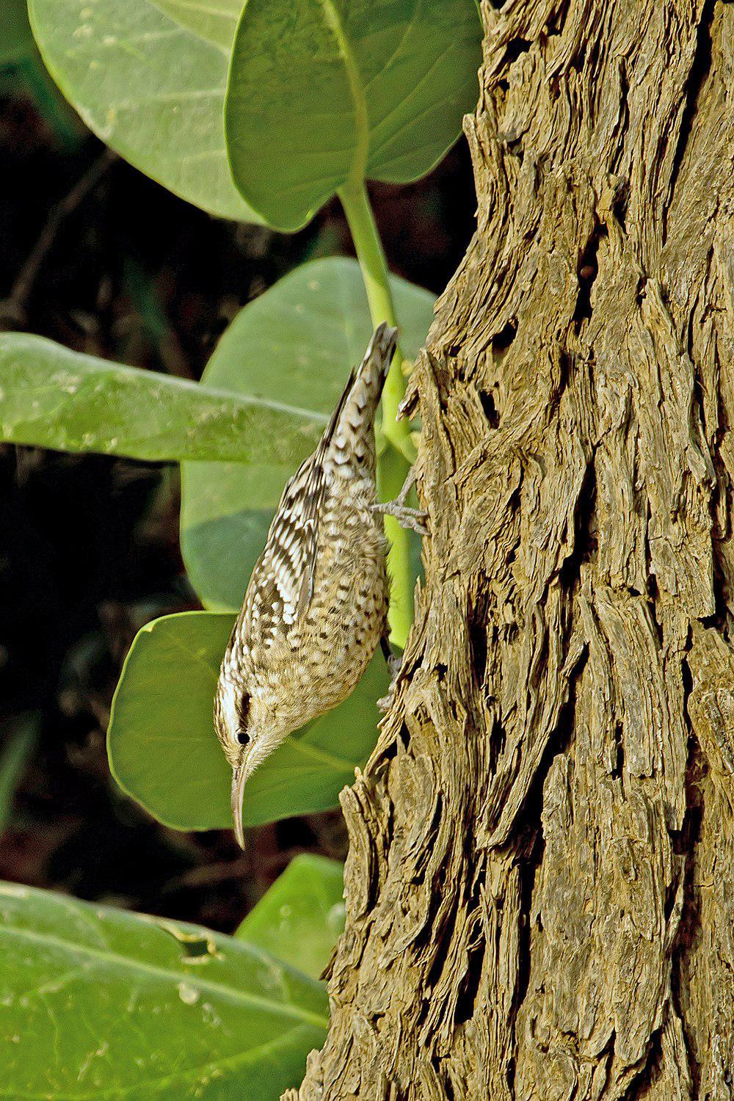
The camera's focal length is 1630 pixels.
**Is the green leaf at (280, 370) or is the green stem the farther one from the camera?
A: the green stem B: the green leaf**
B

